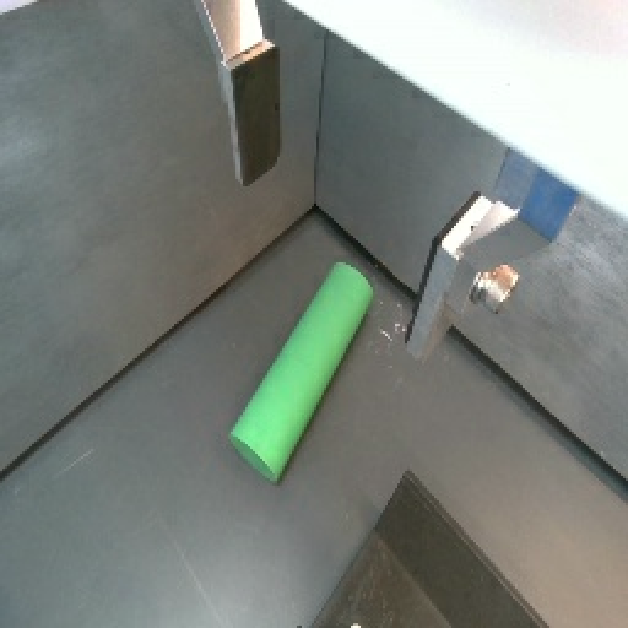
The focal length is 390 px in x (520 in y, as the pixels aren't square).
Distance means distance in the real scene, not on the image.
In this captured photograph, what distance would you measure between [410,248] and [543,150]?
0.299 metres

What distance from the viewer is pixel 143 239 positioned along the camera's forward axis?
1.059ft

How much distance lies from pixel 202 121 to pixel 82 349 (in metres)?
0.178

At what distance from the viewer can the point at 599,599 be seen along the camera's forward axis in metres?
0.248

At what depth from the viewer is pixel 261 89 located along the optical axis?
0.129m

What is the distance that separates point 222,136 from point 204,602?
0.935 ft

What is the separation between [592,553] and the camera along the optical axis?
260mm

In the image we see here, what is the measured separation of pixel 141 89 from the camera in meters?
0.316

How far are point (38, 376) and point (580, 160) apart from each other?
13.34 inches

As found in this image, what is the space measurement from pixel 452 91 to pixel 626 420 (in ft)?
0.987

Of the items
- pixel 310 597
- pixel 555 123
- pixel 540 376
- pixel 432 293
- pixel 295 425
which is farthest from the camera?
pixel 540 376

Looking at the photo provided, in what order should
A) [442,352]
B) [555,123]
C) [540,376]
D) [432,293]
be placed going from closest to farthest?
[555,123]
[432,293]
[540,376]
[442,352]

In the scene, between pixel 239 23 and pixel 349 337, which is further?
pixel 349 337

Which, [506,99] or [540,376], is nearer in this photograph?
[506,99]

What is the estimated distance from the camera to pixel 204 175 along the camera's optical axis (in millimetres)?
347

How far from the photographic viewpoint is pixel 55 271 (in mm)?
291

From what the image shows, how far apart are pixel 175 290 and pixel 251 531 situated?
16.7cm

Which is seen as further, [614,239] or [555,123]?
[614,239]

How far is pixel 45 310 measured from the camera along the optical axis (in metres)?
0.288

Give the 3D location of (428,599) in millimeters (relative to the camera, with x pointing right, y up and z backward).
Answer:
(77, -135, -241)

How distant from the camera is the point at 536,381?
30.3cm

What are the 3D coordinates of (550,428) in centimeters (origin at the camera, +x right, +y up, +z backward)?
(19.4, -6.6, -30.3)

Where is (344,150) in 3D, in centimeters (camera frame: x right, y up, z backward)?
(3.9, 12.9, -39.7)
